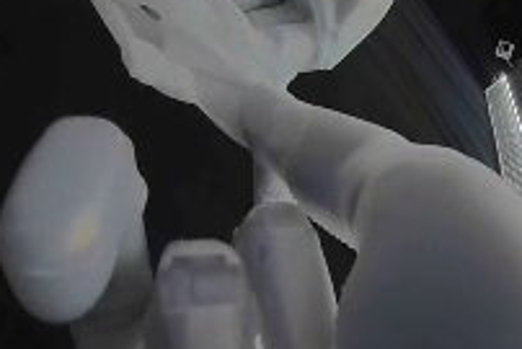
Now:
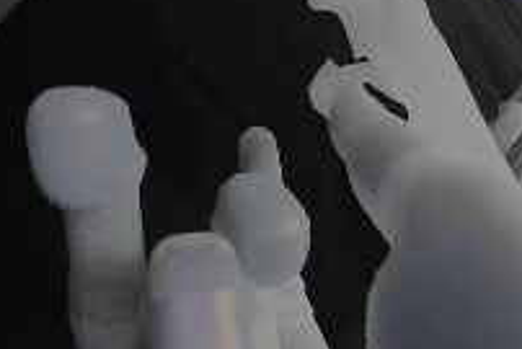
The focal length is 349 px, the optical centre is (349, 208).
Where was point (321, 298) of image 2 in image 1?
out of view
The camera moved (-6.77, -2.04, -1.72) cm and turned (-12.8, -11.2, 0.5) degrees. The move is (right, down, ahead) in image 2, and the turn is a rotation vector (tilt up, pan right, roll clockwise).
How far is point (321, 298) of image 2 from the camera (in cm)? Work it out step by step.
Same point in image 1: out of view, so can't triangulate
Depth ≈ 54.9 cm
